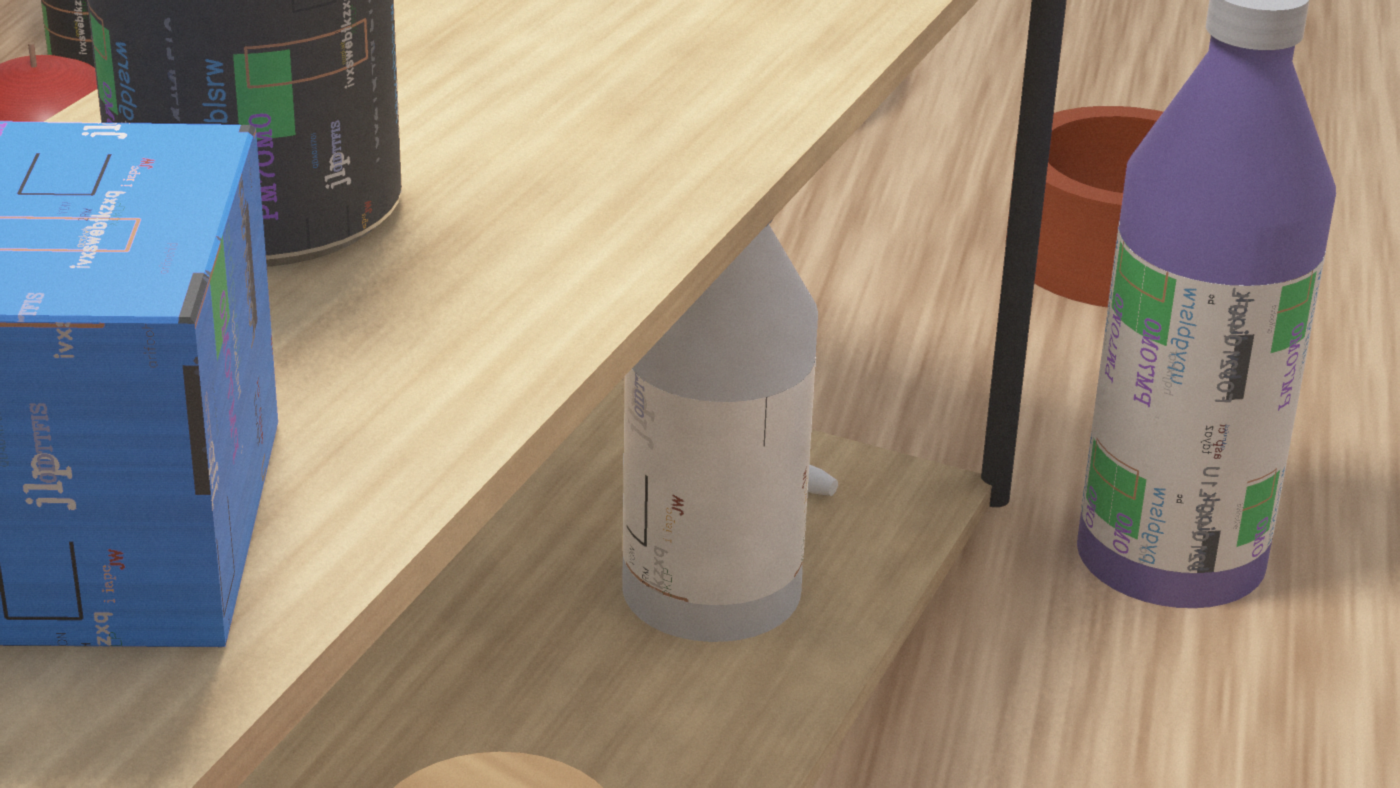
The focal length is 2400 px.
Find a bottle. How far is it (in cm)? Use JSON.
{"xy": [722, 455], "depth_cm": 74.7}
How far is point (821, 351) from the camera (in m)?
0.96
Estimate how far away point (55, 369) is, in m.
0.39
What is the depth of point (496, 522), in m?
0.84
